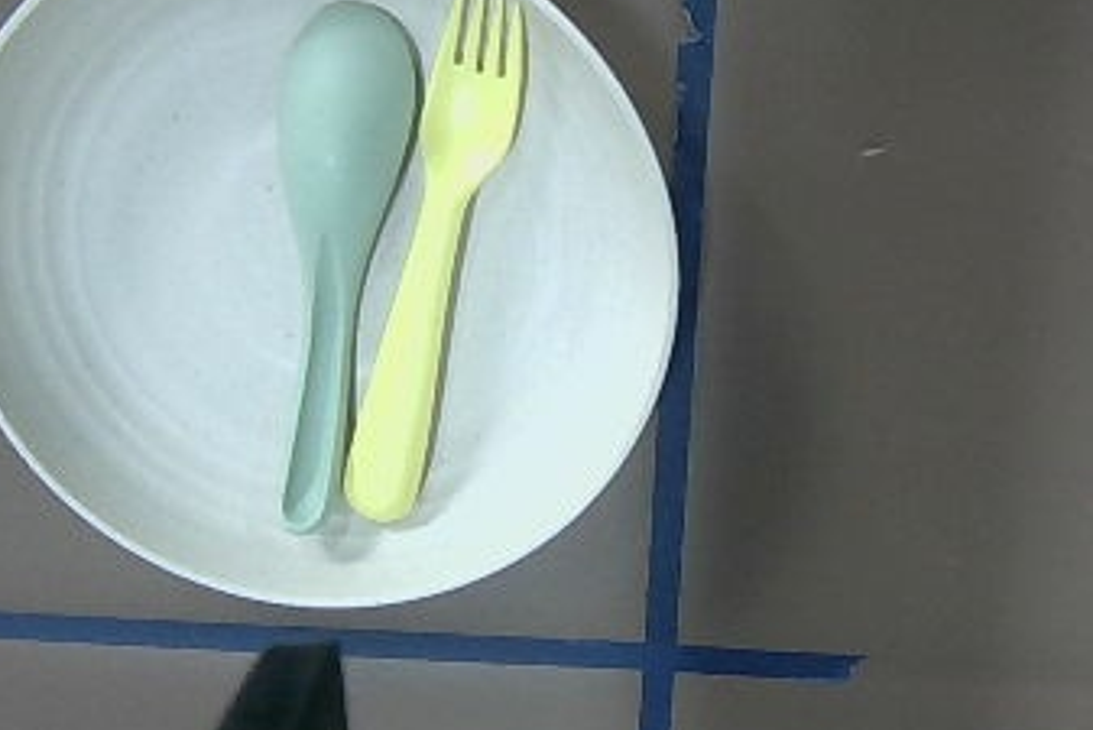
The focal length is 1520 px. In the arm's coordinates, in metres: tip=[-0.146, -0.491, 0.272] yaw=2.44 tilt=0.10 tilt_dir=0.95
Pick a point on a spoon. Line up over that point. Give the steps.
Spoon: pixel (348, 92)
Going straight down, the gripper lands at: (742, 149)
Gap right in the picture ≈ -0.103 m
Gap up in the picture ≈ 0.021 m
Picture right, in the arm's axes = (cos(yaw), sin(yaw)) = (cos(2.44), sin(2.44)) = (-0.764, 0.645)
Picture up, in the arm's axes = (-sin(yaw), cos(yaw)) = (-0.645, -0.764)
Move = gap right * picture right + gap up * picture up = -0.103 * (-0.764, 0.645) + 0.021 * (-0.645, -0.764) = (0.065, -0.082) m
Goal = tip + move = (-0.146, -0.491) + (0.065, -0.082) = (-0.081, -0.573) m
Distance to move = sqrt(0.065^2 + (-0.082)^2) = 0.105 m
Lined up before the move (within 0.02 m)? 0.105 >= 0.02, so no
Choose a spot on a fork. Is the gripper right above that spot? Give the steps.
Fork: pixel (478, 76)
Going straight down, the gripper lands at: (742, 149)
Gap right in the picture ≈ -0.070 m
Gap up in the picture ≈ 0.024 m
Picture right, in the arm's axes = (cos(yaw), sin(yaw)) = (cos(2.44), sin(2.44)) = (-0.764, 0.645)
Picture up, in the arm's axes = (-sin(yaw), cos(yaw)) = (-0.645, -0.764)
Move = gap right * picture right + gap up * picture up = -0.070 * (-0.764, 0.645) + 0.024 * (-0.645, -0.764) = (0.038, -0.063) m
Goal = tip + move = (-0.146, -0.491) + (0.038, -0.063) = (-0.108, -0.554) m
Distance to move = sqrt(0.038^2 + (-0.063)^2) = 0.074 m
Lined up (within 0.02 m)? 0.074 >= 0.02, so no
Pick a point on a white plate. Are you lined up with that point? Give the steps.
White plate: pixel (118, 244)
Going straight down, the gripper lands at: (742, 149)
Gap right in the picture ≈ -0.175 m
Gap up in the picture ≈ -0.022 m
Picture right, in the arm's axes = (cos(yaw), sin(yaw)) = (cos(2.44), sin(2.44)) = (-0.764, 0.645)
Picture up, in the arm's axes = (-sin(yaw), cos(yaw)) = (-0.645, -0.764)
Move = gap right * picture right + gap up * picture up = -0.175 * (-0.764, 0.645) + (-0.022) * (-0.645, -0.764) = (0.148, -0.096) m
Goal = tip + move = (-0.146, -0.491) + (0.148, -0.096) = (0.002, -0.587) m
Distance to move = sqrt(0.148^2 + (-0.096)^2) = 0.176 m
Lined up (within 0.02 m)? 0.176 >= 0.02, so no
